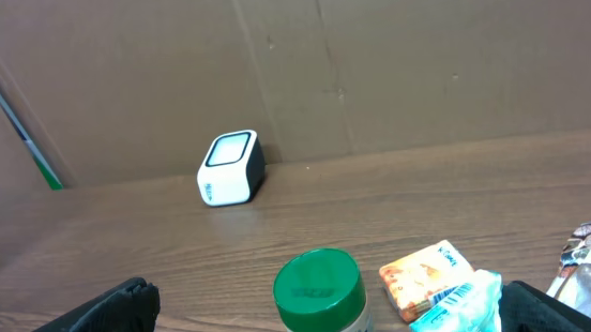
(1) How much further along its pointing direction must the tool tip go to reach the level of the green-lidded jar @ 320,293? Use cm.
Solution: ~11.0 centimeters
(2) Given the gripper's current pointing direction, how far ahead of the fingertips is the blue-white packet @ 456,330? Use cm.
Solution: ~9.7 centimeters
(3) Report the horizontal and vertical correction that brings the gripper in line with the blue-white packet @ 456,330. Use cm.
Solution: 8.2 centimeters right; 12.5 centimeters down
(4) How far must the arm move sideways so the gripper is aligned with the green-lidded jar @ 320,293? Use cm.
Solution: 1.1 centimeters left
